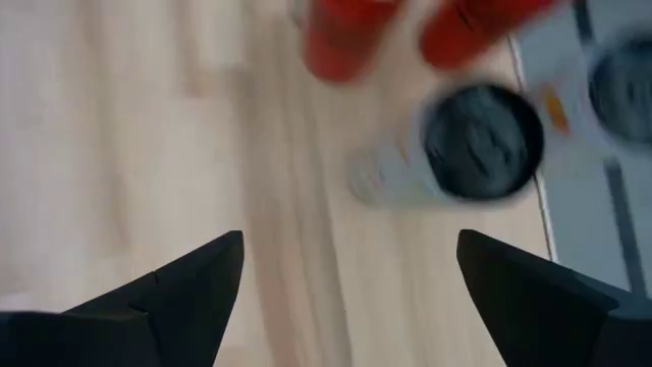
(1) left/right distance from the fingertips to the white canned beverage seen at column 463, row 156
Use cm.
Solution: That's 4.6 cm right.
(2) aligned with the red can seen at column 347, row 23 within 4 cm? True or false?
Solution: false
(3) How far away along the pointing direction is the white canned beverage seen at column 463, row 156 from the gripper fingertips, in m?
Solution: 0.034 m.
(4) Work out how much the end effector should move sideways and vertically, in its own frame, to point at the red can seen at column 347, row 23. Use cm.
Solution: Go 0.3 cm right and 7.6 cm up.
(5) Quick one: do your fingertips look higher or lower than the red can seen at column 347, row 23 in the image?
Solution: The fingertips are lower in the image.
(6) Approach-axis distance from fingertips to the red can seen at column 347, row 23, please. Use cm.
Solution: Around 11.4 cm to go.
